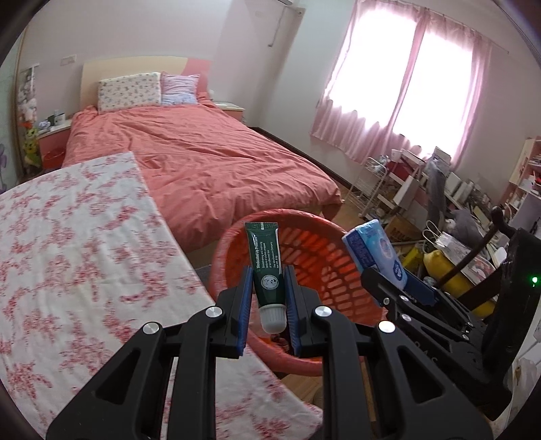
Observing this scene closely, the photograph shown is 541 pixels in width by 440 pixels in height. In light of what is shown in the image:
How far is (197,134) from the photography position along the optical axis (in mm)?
1268

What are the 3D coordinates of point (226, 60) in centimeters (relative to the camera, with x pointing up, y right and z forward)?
(205.3, -54.8, 205.2)

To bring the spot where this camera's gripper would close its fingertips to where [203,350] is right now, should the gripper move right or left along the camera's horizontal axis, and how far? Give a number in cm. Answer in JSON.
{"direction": "left", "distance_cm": 2.2}

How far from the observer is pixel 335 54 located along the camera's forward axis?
75.20 inches

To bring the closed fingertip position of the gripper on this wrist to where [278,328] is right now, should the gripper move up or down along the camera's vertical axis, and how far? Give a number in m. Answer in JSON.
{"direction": "down", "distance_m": 0.026}

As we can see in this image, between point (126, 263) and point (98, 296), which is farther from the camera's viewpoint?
point (126, 263)

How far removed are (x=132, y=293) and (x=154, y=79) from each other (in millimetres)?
2225

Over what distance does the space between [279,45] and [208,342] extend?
135.68 inches

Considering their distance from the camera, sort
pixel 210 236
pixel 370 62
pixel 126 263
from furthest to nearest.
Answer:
pixel 370 62 > pixel 210 236 > pixel 126 263

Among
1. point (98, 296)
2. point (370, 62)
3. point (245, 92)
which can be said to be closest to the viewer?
point (98, 296)

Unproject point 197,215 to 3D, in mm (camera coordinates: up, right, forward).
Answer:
(17, -241, 673)

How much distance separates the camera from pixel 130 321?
0.501 feet

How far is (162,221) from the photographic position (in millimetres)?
267

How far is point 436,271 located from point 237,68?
9.791 feet

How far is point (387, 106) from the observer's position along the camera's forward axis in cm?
171.5

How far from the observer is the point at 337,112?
2166 mm

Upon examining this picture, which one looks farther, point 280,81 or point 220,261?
point 280,81

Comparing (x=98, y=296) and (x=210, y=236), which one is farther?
(x=210, y=236)

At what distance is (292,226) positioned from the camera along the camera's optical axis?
0.392 m

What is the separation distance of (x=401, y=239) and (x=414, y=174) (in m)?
0.591

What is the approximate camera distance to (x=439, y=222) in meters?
0.901

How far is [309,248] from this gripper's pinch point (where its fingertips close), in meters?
0.298

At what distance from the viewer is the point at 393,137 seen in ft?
5.852

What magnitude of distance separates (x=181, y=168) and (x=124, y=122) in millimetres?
947

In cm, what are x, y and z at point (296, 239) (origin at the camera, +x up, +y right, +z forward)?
(-3.7, 5.3, 41.2)

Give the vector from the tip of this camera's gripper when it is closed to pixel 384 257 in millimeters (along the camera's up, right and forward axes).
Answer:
(3, 102, 31)

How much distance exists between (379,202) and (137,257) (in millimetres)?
2118
